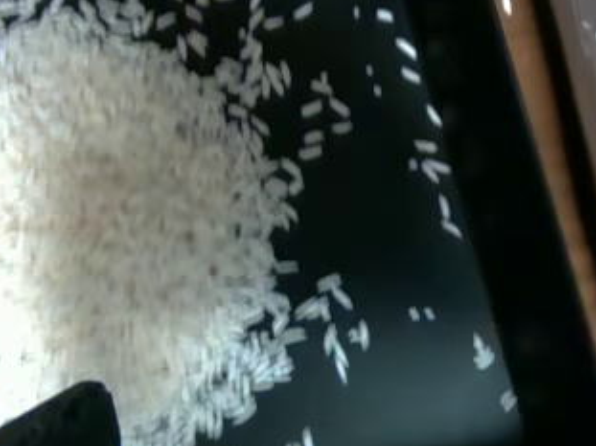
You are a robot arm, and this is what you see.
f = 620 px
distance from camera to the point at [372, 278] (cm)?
approximately 17 centimeters
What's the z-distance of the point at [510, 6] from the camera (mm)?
approximately 181 millimeters
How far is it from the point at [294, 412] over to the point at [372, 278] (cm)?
approximately 4 centimeters
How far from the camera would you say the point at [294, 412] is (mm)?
approximately 170 millimeters
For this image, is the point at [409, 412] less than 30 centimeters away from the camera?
yes
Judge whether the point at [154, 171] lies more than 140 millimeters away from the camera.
yes
